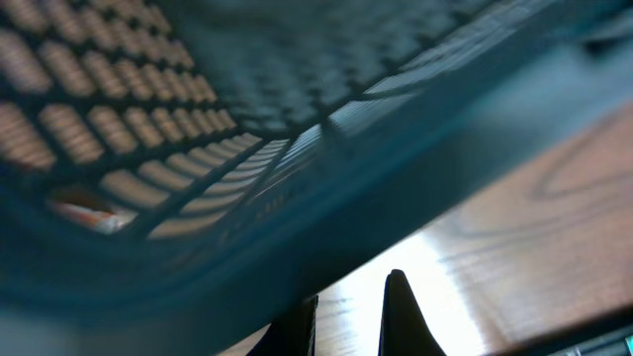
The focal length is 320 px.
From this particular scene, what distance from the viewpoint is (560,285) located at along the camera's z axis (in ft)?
1.14

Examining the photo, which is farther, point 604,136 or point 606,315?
point 606,315

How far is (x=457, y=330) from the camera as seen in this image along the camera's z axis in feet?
1.18

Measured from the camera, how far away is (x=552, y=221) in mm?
338

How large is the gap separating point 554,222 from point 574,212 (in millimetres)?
22

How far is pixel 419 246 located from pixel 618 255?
0.21m

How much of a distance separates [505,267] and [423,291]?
9.2 cm

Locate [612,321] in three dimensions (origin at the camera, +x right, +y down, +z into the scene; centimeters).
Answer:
(31.9, 15.6, 34.6)

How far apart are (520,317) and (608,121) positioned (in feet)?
0.74

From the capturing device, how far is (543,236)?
0.34 m

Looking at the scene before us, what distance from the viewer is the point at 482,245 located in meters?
0.34

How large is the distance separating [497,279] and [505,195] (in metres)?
0.09

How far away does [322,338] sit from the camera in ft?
1.21

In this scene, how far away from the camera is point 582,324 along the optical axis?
1.159 feet

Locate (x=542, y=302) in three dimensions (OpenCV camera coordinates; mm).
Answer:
(247, 137, 351)

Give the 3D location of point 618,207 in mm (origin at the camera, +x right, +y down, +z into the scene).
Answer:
(314, 30, 333)

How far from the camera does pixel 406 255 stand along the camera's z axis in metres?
0.35

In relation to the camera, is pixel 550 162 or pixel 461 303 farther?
pixel 461 303

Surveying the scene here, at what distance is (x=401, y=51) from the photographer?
293mm

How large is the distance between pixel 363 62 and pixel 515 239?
0.811 ft
